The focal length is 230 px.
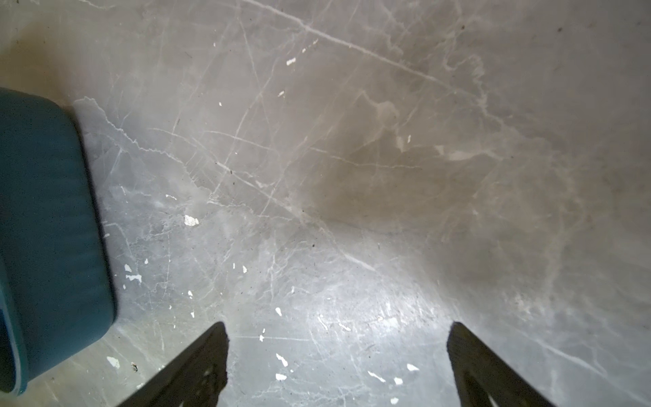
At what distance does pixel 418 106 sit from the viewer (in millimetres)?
116

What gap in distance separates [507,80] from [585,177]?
51 mm

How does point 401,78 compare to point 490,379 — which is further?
point 401,78

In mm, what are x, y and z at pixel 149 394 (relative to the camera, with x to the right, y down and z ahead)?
(-48, 47, 60)

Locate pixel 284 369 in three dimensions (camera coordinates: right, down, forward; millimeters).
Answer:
(-35, 113, 167)

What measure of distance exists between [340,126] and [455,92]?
5.9 centimetres

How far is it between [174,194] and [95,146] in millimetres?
108

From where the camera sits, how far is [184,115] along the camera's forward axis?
6.73 inches

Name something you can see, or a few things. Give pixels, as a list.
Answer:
- box [46, 229]

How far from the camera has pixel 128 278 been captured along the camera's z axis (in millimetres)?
220

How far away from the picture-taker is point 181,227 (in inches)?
7.36

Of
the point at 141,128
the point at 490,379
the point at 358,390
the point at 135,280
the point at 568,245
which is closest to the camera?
the point at 490,379

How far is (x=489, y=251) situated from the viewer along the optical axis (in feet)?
0.371

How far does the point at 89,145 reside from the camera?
0.217 m

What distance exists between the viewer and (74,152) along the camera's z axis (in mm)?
212

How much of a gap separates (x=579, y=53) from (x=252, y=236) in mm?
190

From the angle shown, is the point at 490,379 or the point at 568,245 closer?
the point at 490,379

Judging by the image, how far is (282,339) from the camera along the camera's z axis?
0.164 m
